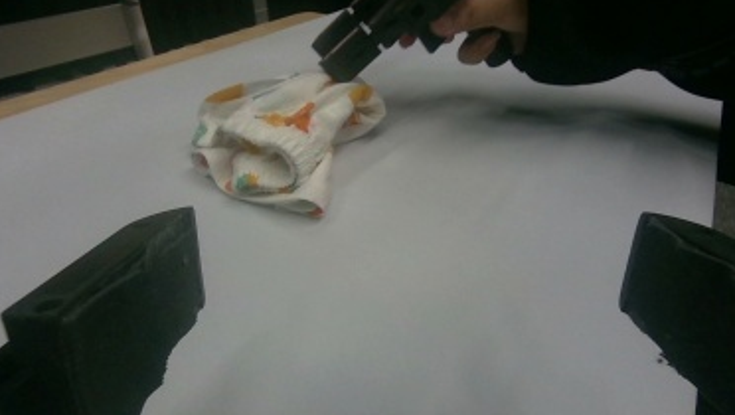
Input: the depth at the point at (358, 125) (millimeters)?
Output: 324 mm
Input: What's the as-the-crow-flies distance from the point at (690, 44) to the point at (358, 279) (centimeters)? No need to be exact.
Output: 28 cm
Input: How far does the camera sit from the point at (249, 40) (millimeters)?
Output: 562 mm
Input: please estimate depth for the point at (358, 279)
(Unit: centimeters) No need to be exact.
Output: 22 cm
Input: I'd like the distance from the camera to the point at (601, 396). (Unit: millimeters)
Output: 174 mm
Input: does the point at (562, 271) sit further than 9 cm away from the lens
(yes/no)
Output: Yes
